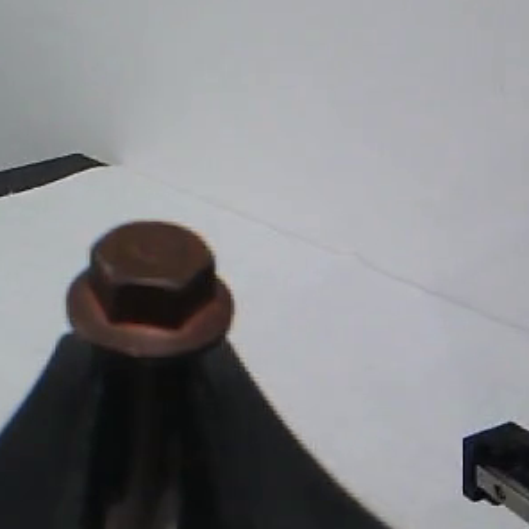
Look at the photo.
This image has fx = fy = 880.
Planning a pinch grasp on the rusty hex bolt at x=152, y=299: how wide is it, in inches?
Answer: 0.7 in
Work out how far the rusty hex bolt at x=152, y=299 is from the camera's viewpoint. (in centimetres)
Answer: 9.5 cm
